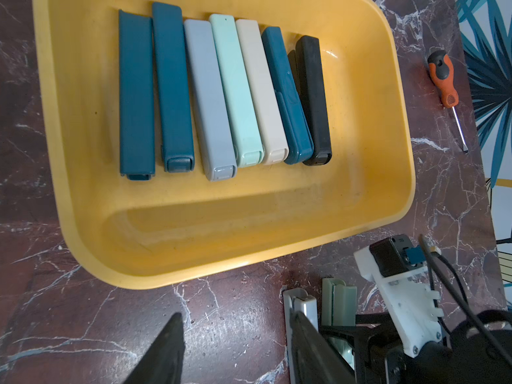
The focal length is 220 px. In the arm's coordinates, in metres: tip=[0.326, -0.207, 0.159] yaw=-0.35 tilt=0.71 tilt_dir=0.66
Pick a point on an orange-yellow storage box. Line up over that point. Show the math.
Orange-yellow storage box: at (162, 276)
Where the gripper would land: (197, 282)
Offset right in the picture ≈ -0.025 m
Offset up in the picture ≈ 0.006 m
Picture right, in the arm's axes = (cos(yaw), sin(yaw)) = (cos(-0.35), sin(-0.35)) = (0.939, -0.343)
Picture up, in the arm's axes = (-sin(yaw), cos(yaw)) = (0.343, 0.939)
Move = offset right × picture right + offset up × picture up = -0.025 × (0.939, -0.343) + 0.006 × (0.343, 0.939) = (-0.021, 0.014) m
Target = tip + move = (0.326, -0.207) + (-0.021, 0.014) = (0.305, -0.193) m
Length of the move = √((-0.021)² + 0.014²) = 0.025 m
Lined up already (within 0.02 m)? 0.025 ≥ 0.02, so no
